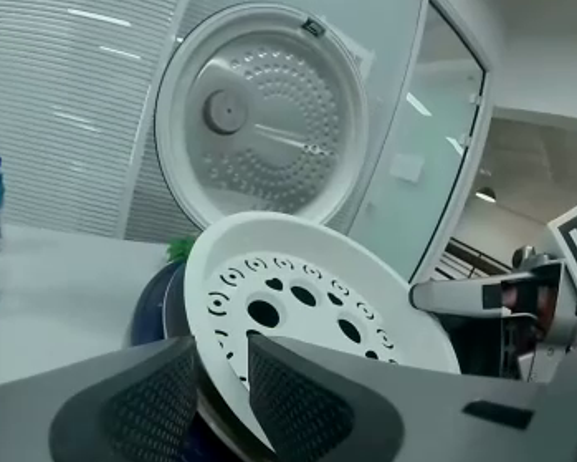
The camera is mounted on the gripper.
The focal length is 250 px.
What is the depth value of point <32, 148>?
I'd estimate 549 mm.
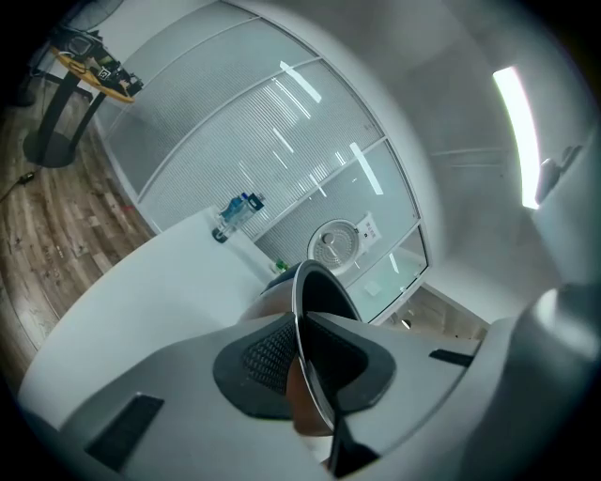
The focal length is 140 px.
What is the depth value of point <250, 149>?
I'd estimate 1014 mm.
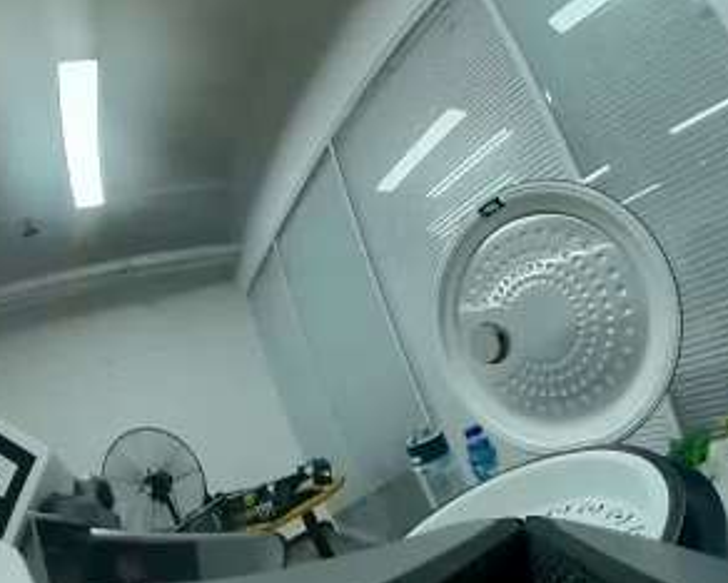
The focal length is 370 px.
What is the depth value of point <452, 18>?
I'd estimate 1257 mm.
